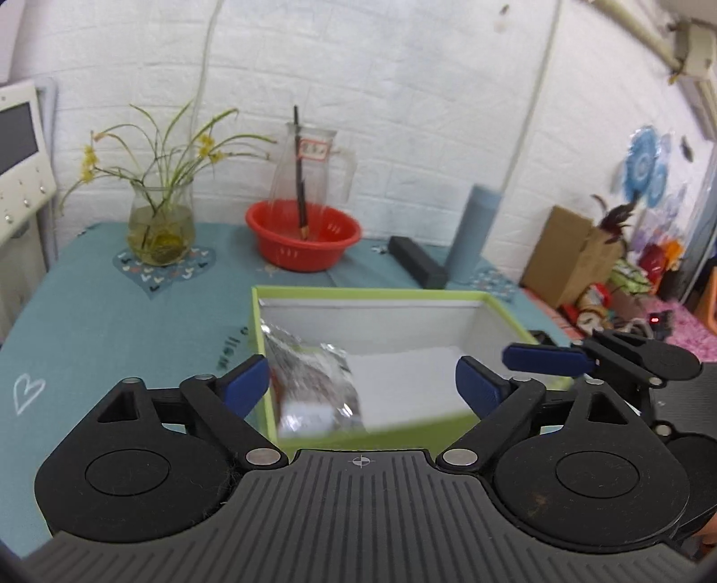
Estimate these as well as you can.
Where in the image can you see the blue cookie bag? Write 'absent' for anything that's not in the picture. absent
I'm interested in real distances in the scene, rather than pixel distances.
how far is it the spot at (428, 60) to the spot at (381, 439) 0.613 m.
